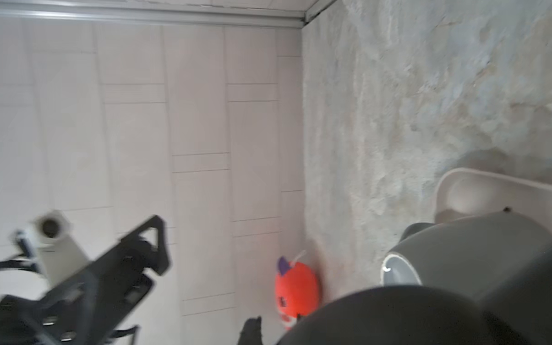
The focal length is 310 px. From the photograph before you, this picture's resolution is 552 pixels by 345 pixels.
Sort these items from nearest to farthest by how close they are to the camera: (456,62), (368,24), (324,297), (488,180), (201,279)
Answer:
(488,180) → (456,62) → (368,24) → (324,297) → (201,279)

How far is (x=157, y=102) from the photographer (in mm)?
687

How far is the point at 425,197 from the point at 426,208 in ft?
0.034

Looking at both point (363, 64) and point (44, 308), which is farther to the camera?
point (363, 64)

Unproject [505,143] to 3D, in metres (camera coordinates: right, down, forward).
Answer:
(0.177, -0.021, 0.234)

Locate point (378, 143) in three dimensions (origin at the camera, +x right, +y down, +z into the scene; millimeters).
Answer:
(135, -36, 404)

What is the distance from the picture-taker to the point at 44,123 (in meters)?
0.649

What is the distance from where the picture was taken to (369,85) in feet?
1.344

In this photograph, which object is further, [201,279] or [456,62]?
[201,279]

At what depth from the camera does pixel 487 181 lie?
0.817 ft

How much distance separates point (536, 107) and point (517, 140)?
0.082ft

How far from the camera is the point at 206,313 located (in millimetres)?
798

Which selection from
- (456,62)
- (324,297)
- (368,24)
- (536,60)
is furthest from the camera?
(324,297)

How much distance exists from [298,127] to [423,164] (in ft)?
1.515

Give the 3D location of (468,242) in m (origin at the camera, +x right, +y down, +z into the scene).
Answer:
(0.129, 0.044, 0.206)

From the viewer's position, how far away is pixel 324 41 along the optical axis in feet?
1.777

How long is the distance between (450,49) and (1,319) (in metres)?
0.531

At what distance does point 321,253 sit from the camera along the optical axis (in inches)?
25.23

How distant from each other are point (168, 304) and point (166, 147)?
36.2 centimetres

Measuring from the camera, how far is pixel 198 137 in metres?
0.719

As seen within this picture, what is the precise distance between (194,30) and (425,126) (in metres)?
0.550

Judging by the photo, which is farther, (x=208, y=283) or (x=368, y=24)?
(x=208, y=283)

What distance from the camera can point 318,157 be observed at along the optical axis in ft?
2.030
